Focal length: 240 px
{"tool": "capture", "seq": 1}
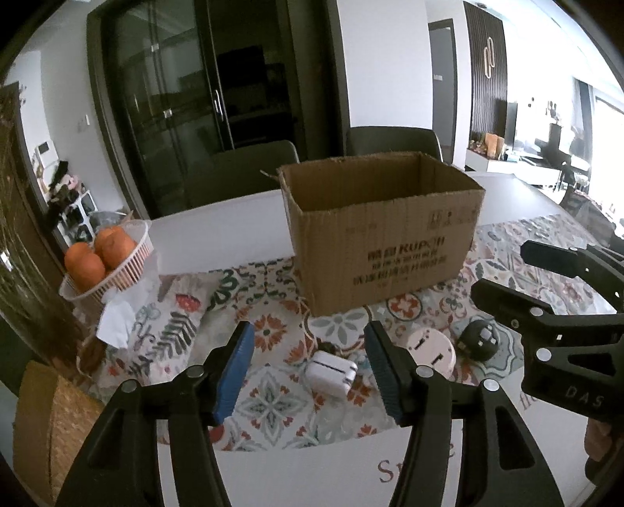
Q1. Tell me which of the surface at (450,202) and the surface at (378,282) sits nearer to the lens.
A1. the surface at (450,202)

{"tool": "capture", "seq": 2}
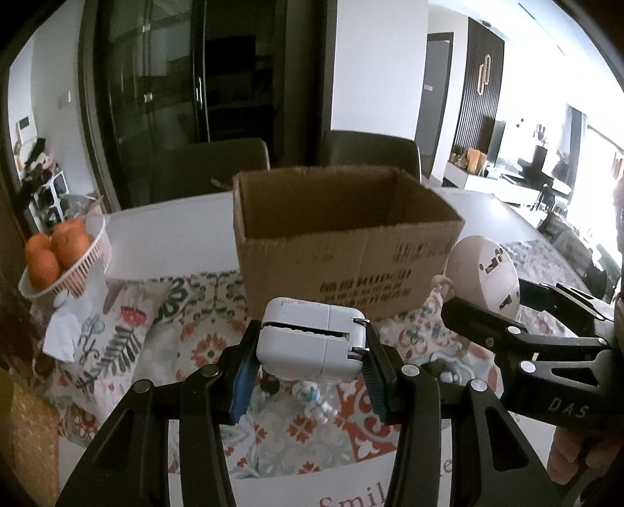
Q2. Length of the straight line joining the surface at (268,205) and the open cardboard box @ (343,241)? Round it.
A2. 15 centimetres

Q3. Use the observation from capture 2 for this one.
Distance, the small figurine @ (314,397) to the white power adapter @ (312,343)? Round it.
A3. 15 centimetres

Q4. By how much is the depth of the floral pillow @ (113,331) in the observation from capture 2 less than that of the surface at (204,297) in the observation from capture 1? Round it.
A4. 11 centimetres

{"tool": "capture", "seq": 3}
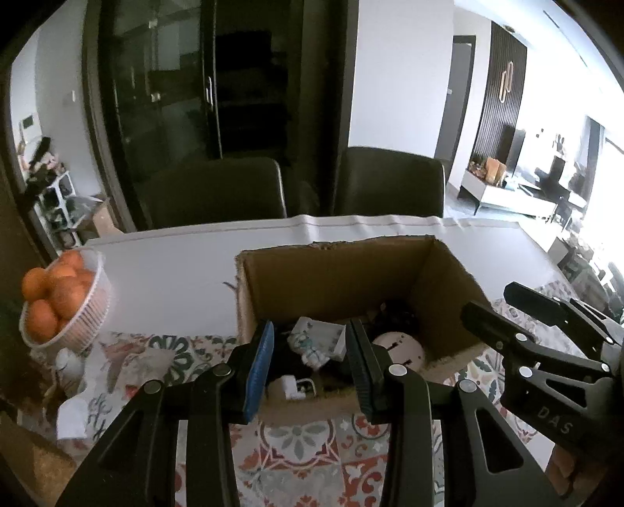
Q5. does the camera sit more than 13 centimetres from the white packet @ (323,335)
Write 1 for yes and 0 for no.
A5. 1

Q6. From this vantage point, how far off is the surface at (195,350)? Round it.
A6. 30 centimetres

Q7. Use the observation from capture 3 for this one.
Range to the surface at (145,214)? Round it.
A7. 141 centimetres

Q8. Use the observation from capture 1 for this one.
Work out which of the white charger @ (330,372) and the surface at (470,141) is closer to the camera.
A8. the white charger @ (330,372)

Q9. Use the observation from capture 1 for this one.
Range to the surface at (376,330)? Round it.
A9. 10 centimetres

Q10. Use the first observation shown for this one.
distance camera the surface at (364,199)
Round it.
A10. 36 centimetres

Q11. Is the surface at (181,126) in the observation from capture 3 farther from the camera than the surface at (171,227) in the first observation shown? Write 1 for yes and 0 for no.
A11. 1

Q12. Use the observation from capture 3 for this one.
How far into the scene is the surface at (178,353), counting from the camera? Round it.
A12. 29 centimetres

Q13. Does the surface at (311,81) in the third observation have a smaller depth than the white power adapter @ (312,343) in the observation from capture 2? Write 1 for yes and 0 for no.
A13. 0

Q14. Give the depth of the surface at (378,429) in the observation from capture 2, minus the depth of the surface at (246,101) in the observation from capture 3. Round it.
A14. -92 centimetres

